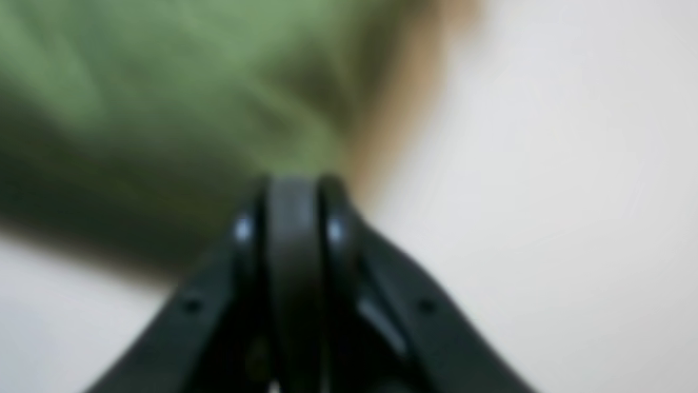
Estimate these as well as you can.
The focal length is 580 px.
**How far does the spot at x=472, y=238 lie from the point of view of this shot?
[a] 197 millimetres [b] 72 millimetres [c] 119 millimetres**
[a] 197 millimetres

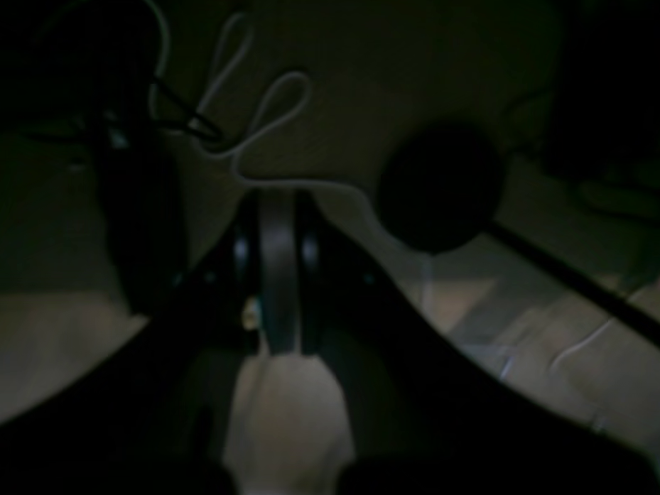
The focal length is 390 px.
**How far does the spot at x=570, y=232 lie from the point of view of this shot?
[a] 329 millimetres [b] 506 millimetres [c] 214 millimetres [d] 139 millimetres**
[b] 506 millimetres

